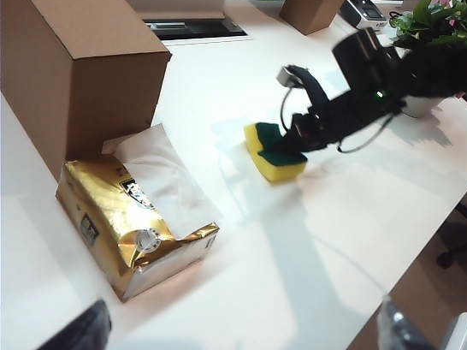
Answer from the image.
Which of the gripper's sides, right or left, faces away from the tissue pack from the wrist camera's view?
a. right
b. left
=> a.
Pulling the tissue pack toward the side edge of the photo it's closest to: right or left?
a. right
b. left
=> b.
